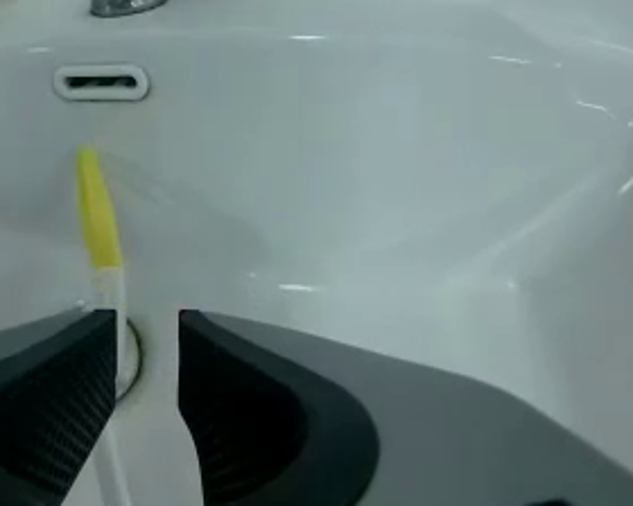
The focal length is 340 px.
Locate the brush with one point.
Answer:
(96,206)

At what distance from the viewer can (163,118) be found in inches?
5.43

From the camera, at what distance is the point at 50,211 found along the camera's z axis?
173 millimetres

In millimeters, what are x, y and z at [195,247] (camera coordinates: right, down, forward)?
(-68, -1, 193)

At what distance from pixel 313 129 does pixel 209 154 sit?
0.05 meters

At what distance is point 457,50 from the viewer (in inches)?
5.41

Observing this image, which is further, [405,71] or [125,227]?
[125,227]

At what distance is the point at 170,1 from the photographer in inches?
5.52

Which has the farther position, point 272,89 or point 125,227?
point 125,227

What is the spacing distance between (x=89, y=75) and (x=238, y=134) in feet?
0.26

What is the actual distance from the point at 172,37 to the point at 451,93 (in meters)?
0.12

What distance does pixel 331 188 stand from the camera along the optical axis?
171 millimetres

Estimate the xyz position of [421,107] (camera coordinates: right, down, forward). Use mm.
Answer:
(49, -59, 149)

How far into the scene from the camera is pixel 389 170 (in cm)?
16.7

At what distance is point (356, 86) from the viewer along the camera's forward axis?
5.49 inches

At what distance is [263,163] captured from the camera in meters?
0.16

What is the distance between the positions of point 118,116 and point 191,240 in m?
0.08
